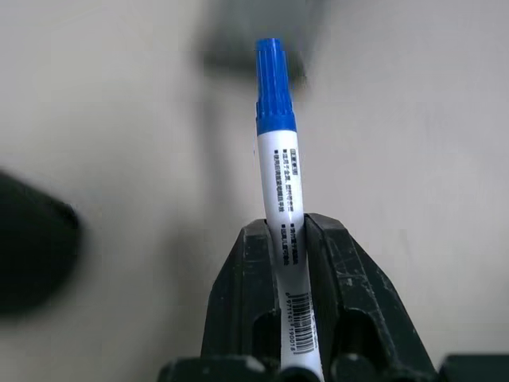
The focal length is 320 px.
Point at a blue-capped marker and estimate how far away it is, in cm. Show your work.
Position in the image: (276, 127)
Edge pixels: (266, 39), (301, 366)
Apparent size = √((301 − 266)² + (366 − 39)²) = 329 px
Physical size ≈ 10.3 cm
Distance = focal length × physical size ÷ apparent size = 320 × 10.3 ÷ 329 = 10.0 cm
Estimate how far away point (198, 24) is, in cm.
17.1
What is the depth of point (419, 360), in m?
0.055
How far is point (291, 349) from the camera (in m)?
0.096
